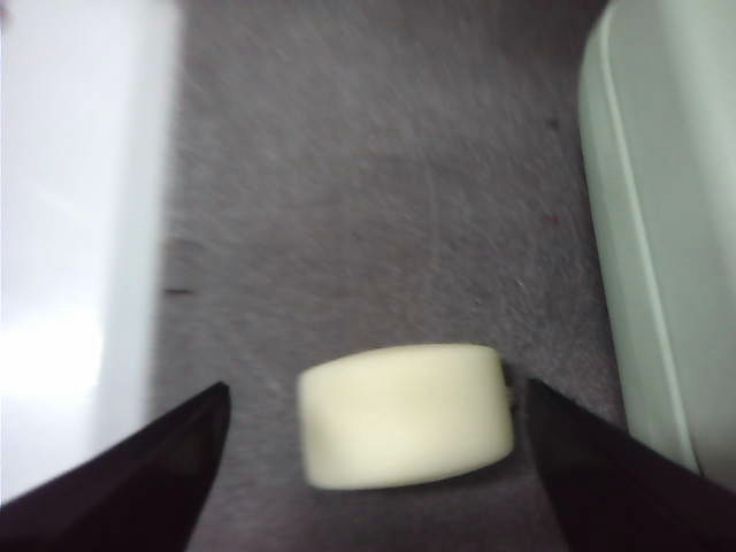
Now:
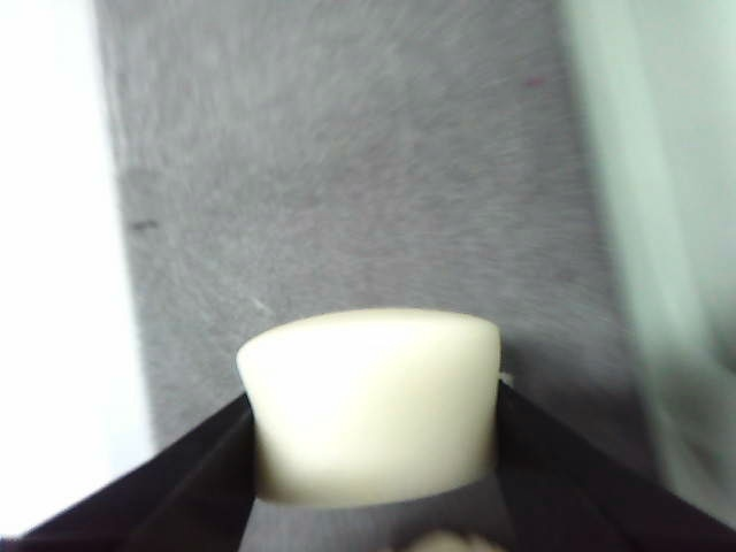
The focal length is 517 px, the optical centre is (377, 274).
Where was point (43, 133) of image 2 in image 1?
[102, 195]
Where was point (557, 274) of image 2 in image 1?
hidden
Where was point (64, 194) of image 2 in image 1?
[110, 253]
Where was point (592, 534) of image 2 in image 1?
on the gripper
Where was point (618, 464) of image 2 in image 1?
on the gripper
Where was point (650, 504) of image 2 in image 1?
on the gripper
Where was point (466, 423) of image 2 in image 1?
moved
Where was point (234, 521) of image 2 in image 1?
on the gripper
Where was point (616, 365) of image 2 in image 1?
hidden
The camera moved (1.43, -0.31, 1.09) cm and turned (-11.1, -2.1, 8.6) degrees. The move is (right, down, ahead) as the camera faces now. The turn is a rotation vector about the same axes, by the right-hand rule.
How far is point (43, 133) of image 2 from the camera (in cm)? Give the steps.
Match in image 1: (102, 195)
Lens distortion: small
Without the rotation = (102, 195) rotated by (11.1, 2.1, -8.6) degrees = (99, 134)
Disparity in x = 99 - 43 = 56 px
Pixels from centre = 99 - 377 = -278 px
Depth = (focal length * move right - pixels from centre * move ahead) / disparity = (517 * 1.43 - (-278) * 1.09) / 56 = (739.31 - (-303.02)) / 56 = 1042.33 / 56 = 18.6 cm
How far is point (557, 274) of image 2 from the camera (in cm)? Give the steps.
Match in image 1: hidden, so can't triangulate
Depth by eye: about 17.0 cm
